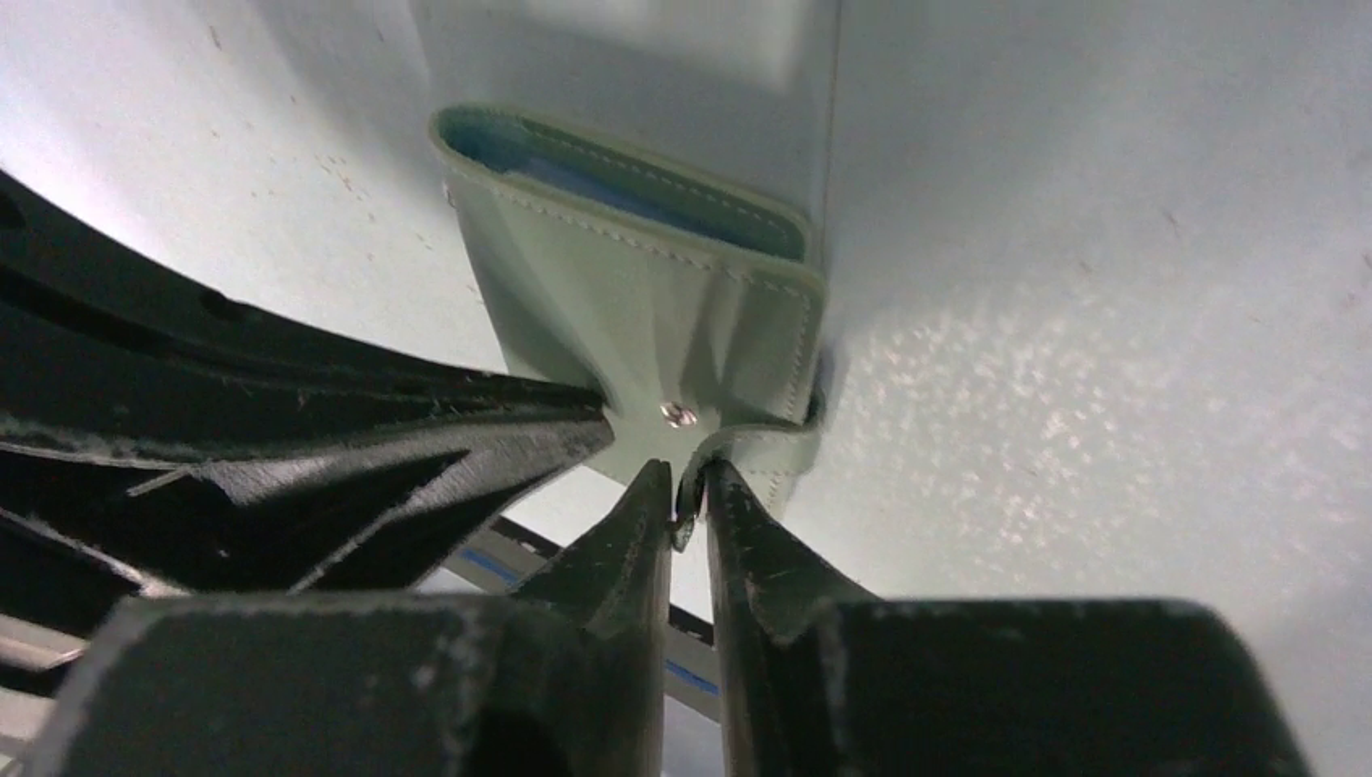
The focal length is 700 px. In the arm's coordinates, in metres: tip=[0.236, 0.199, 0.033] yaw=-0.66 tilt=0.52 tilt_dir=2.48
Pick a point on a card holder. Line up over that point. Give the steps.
Card holder: at (649, 279)
Where the gripper would land: (711, 438)
Gap right in the picture ≈ -0.012 m
Gap up in the picture ≈ 0.042 m
Picture right, in the arm's axes = (cos(yaw), sin(yaw)) = (cos(-0.66), sin(-0.66)) = (0.790, -0.613)
Picture up, in the arm's axes = (-sin(yaw), cos(yaw)) = (0.613, 0.790)
Move = gap right * picture right + gap up * picture up = -0.012 * (0.790, -0.613) + 0.042 * (0.613, 0.790) = (0.016, 0.041) m
Target = tip + move = (0.236, 0.199) + (0.016, 0.041) = (0.252, 0.240) m
Distance to move = sqrt(0.016^2 + 0.041^2) = 0.044 m
Lined up before moving (within 0.02 m)? 0.044 >= 0.02, so no
